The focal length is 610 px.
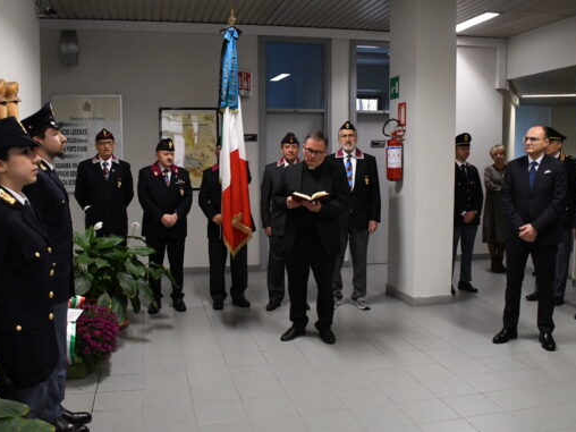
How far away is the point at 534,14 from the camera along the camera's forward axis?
22.1 ft

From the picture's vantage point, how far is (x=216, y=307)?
18.2 ft

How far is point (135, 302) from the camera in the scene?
4862 mm

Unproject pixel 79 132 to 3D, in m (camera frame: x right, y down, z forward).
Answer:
(-2.36, -0.95, 7.00)

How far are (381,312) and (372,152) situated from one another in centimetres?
302

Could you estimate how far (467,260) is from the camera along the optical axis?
6379 mm

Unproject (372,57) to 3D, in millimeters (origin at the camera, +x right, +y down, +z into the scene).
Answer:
(1131, -2123, 8187)

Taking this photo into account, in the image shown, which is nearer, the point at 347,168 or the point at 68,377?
the point at 68,377

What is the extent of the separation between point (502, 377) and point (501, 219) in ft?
12.4

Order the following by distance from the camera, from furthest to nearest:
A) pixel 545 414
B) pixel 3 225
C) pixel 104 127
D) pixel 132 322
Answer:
pixel 104 127 → pixel 132 322 → pixel 545 414 → pixel 3 225

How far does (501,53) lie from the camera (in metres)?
8.03

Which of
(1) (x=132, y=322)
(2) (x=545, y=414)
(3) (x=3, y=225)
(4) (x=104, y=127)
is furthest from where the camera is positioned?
(4) (x=104, y=127)

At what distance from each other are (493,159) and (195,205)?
3587 mm

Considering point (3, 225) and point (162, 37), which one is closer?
point (3, 225)

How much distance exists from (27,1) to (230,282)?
339 cm

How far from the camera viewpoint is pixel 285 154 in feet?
17.9

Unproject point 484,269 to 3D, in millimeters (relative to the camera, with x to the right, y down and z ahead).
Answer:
(2442, 662, 7574)

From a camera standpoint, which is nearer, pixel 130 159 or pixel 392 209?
pixel 392 209

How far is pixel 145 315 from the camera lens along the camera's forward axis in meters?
5.36

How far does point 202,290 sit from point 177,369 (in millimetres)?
2375

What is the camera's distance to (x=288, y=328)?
4961mm

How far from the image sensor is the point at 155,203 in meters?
5.46

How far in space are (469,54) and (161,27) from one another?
3.94 meters
